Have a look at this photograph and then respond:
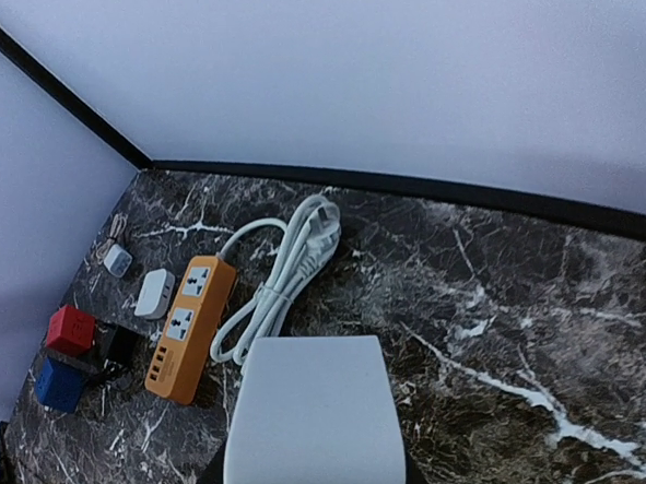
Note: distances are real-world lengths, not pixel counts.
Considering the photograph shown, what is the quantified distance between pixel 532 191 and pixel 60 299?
859 mm

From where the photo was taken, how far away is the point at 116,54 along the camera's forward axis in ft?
1.358

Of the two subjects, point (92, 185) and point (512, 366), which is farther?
point (92, 185)

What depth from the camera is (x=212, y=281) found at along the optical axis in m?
0.375

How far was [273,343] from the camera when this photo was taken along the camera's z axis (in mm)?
91

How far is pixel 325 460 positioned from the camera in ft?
0.196

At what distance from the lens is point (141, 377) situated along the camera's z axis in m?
0.399

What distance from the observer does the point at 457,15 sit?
0.633 feet

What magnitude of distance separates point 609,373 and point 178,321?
384 mm

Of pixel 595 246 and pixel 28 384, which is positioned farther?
pixel 28 384

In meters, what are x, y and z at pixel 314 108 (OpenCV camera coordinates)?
(-0.008, -0.131, 0.352)

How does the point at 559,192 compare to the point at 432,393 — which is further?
the point at 559,192

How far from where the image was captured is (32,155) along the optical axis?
590 mm

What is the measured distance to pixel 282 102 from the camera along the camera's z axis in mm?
366

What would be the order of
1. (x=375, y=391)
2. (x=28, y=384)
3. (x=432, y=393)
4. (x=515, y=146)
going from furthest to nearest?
(x=28, y=384) → (x=515, y=146) → (x=432, y=393) → (x=375, y=391)

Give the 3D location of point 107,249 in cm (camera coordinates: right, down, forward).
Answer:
(-39.0, 1.3, 60.3)

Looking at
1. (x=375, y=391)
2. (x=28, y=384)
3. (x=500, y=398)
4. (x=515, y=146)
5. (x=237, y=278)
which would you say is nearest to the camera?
(x=375, y=391)

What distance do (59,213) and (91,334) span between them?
0.320 meters

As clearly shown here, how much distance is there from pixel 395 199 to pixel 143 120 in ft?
1.595

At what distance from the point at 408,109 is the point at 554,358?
22.1 centimetres

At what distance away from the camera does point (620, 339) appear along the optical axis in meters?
0.189

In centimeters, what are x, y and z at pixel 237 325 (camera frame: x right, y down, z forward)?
(-8.5, 8.3, 36.1)

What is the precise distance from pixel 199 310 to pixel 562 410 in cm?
32.7
